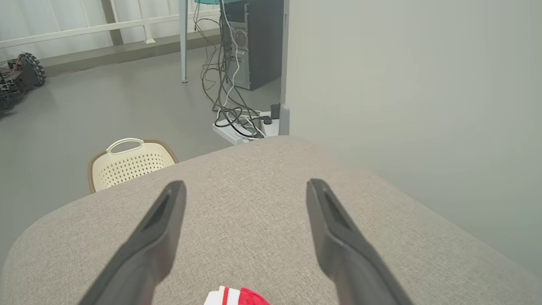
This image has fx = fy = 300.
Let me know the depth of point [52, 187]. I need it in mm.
About 972mm
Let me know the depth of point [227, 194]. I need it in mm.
About 396mm
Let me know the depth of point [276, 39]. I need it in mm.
About 1732mm
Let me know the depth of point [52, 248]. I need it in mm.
About 327mm
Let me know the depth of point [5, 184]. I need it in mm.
About 971mm
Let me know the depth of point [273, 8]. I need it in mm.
About 1533mm
